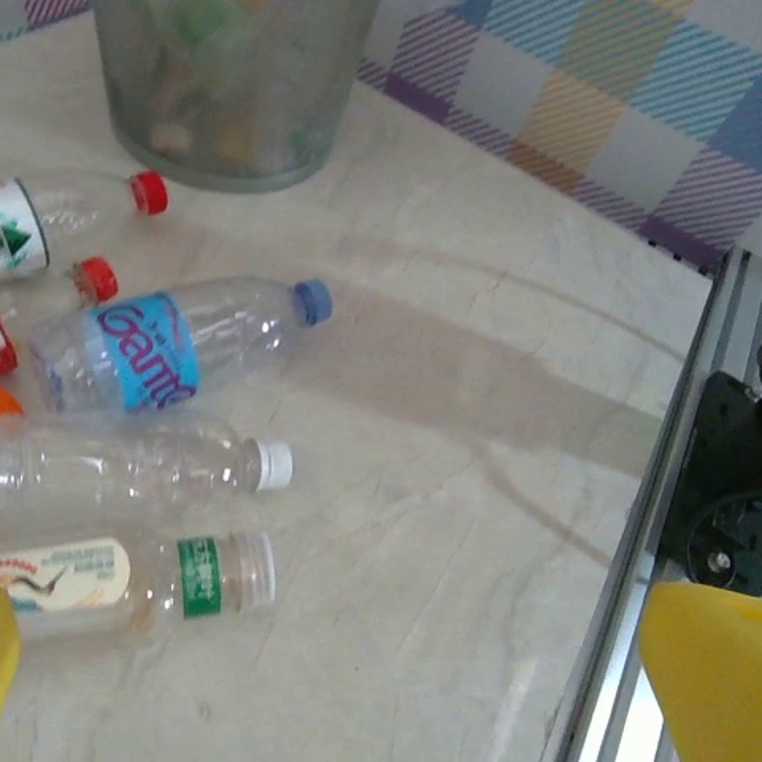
Is it wrong to say that the white label at (75, 575) sits right of the green label at (199, 559) from the camera's point of view? yes
If the image were mirrored left-to-right, which side would the green label at (199, 559) be on relative to the white label at (75, 575), right or left? left
